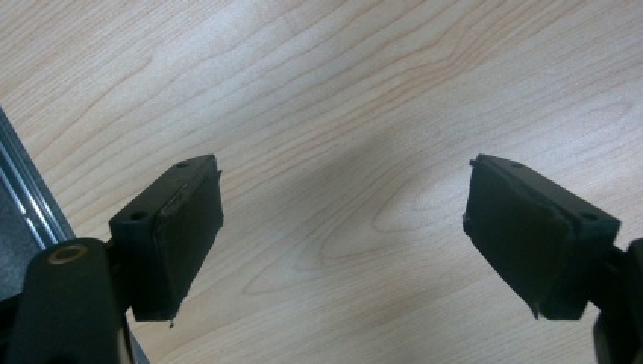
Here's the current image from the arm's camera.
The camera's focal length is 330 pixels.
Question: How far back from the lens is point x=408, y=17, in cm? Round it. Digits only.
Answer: 15

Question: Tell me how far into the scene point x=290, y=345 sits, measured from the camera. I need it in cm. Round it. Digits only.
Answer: 17

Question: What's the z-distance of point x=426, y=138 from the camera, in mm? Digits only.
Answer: 156

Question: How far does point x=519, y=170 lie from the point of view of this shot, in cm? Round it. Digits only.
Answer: 9

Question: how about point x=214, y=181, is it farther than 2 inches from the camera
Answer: yes

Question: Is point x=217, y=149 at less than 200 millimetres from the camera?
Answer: yes

